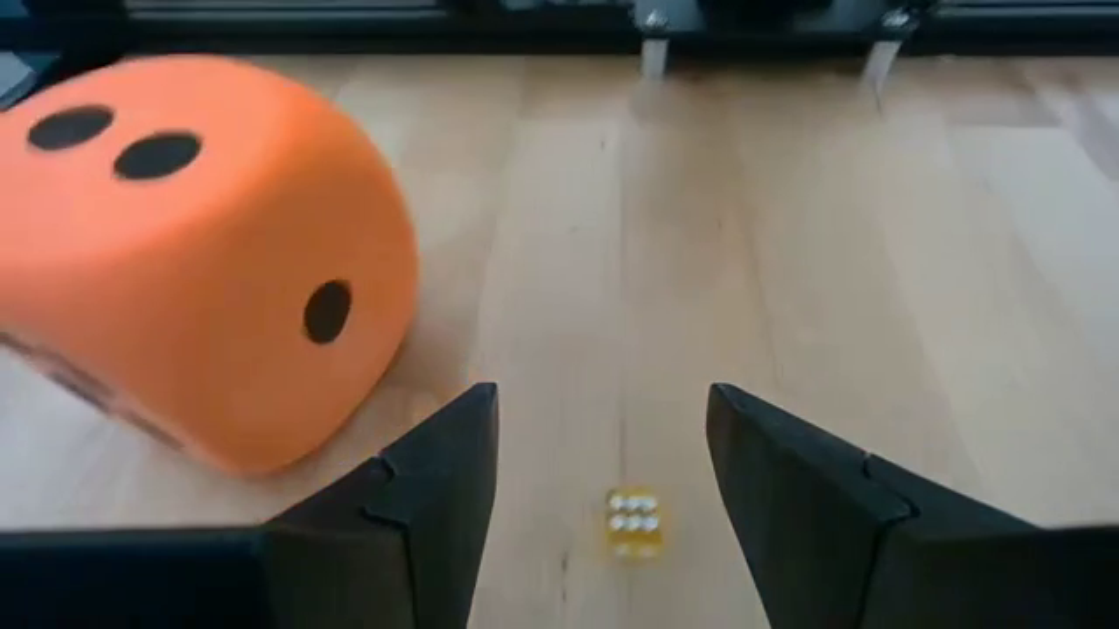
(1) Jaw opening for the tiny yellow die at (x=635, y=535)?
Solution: 0.014 m
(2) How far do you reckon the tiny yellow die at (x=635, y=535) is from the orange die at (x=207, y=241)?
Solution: 0.115 m
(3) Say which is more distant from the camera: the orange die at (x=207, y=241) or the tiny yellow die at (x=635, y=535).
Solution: the tiny yellow die
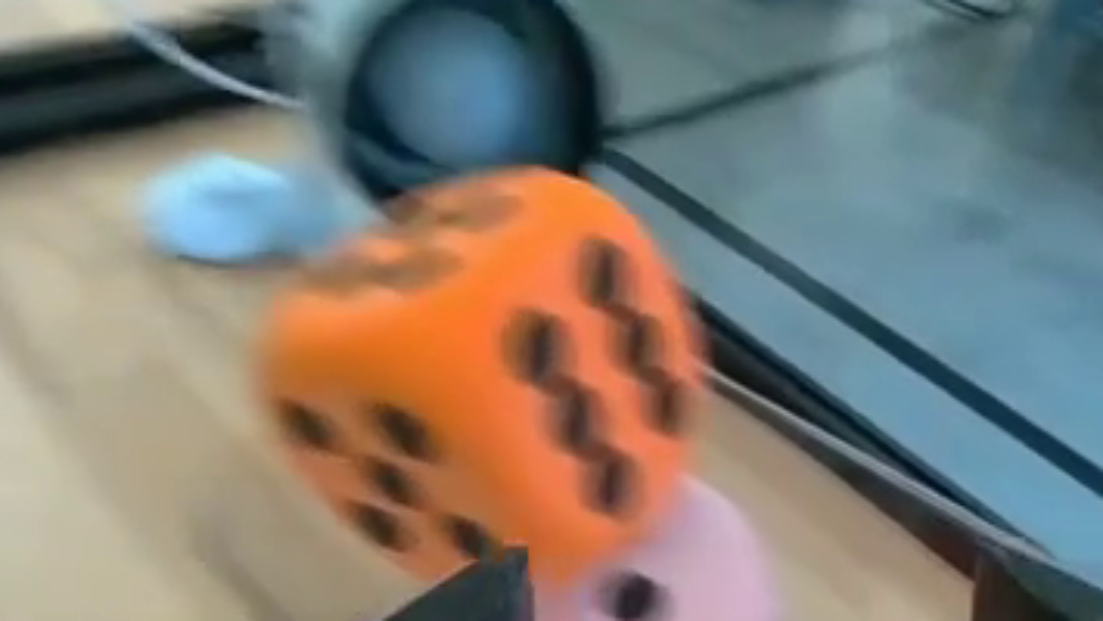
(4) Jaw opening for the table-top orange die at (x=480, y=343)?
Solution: 0.102 m
